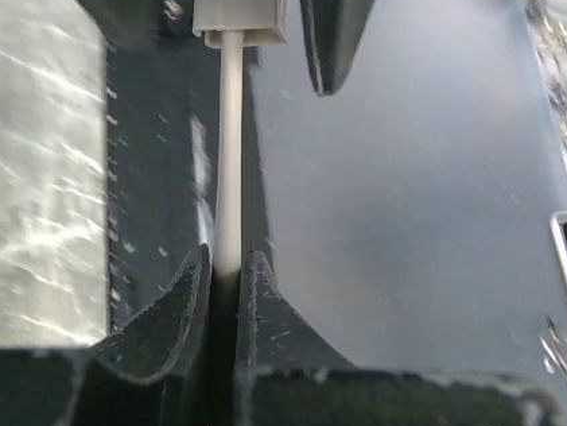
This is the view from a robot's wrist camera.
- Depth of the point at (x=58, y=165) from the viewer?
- 336 mm.
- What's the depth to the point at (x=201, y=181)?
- 379 mm.
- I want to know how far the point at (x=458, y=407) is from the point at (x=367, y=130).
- 450 mm.
